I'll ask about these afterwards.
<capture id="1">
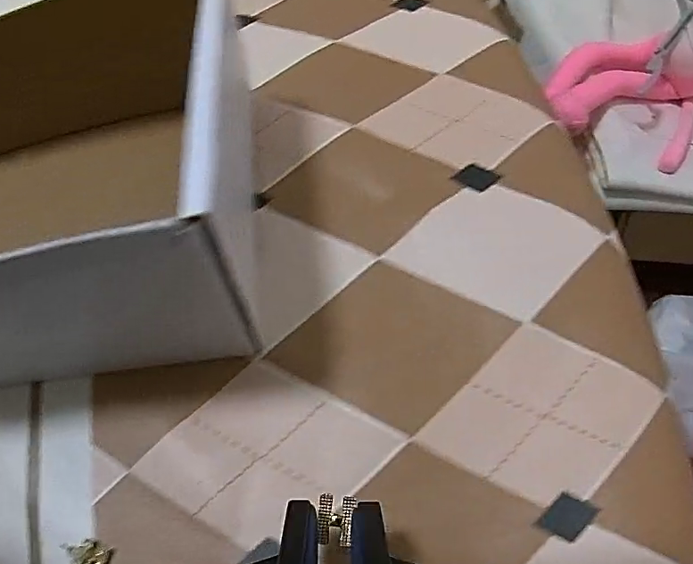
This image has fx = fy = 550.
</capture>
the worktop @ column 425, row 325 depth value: 16.4 cm
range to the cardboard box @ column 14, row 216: 19.3 cm
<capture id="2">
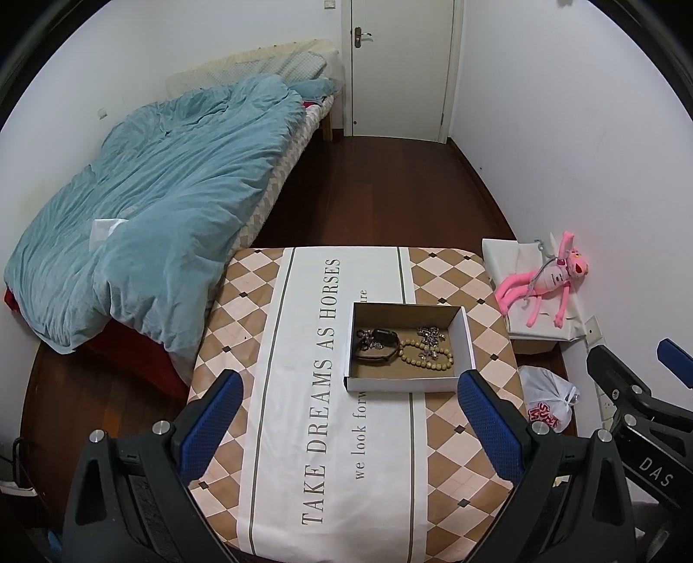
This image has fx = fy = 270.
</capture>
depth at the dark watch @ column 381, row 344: 42.6 cm
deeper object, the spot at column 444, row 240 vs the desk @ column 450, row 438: the spot at column 444, row 240
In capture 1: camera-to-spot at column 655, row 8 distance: 63.2 cm
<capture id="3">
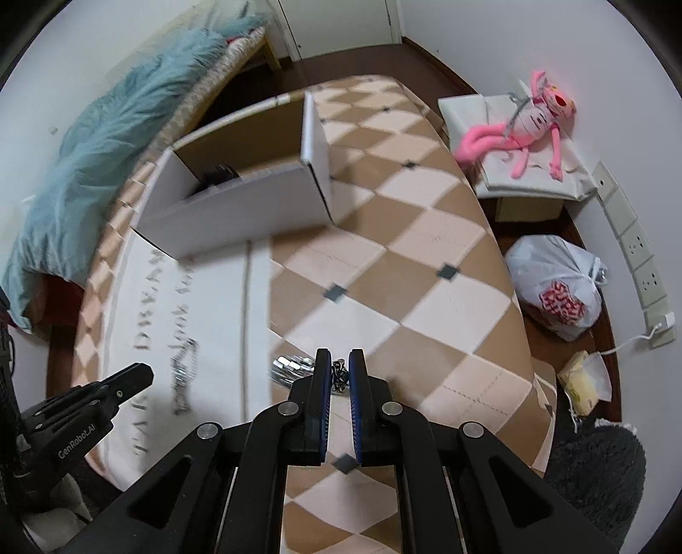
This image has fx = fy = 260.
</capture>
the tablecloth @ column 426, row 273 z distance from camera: 17.9 cm
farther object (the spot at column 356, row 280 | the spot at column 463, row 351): the spot at column 356, row 280
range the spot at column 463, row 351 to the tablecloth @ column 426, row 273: 6.1 cm
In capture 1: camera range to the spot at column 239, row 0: 25.9 cm
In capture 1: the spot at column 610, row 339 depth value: 15.8 cm
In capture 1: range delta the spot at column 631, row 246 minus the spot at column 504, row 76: 35.3 cm
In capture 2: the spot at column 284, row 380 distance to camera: 39.1 cm
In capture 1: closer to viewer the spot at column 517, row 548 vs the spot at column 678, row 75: the spot at column 517, row 548
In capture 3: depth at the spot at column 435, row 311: 16.6 cm
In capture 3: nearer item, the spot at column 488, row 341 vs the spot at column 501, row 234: the spot at column 488, row 341
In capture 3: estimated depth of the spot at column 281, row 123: 22.6 cm
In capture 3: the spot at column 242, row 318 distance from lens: 20.0 cm
